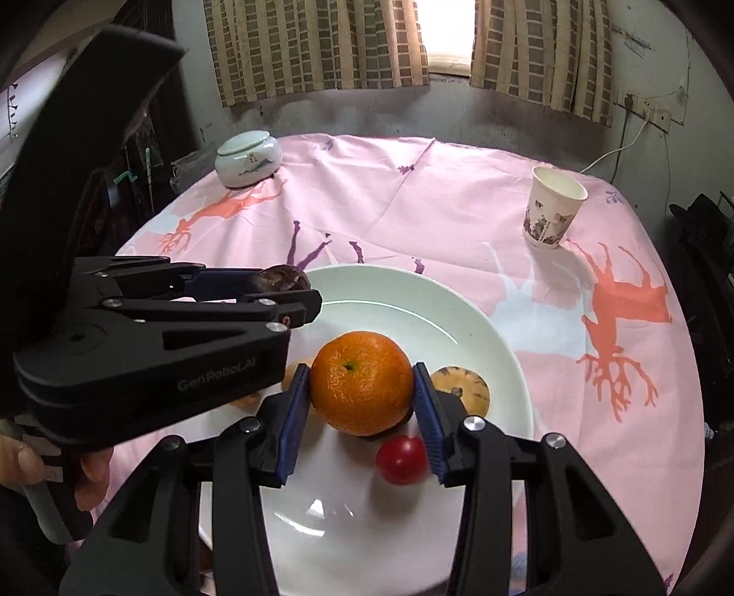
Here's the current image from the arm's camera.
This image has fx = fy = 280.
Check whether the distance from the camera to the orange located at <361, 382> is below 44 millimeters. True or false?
False.
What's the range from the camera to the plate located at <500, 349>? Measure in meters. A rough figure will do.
0.18 meters.
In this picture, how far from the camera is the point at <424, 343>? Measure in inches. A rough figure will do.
8 inches.
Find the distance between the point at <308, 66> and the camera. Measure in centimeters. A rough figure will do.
72 centimeters.
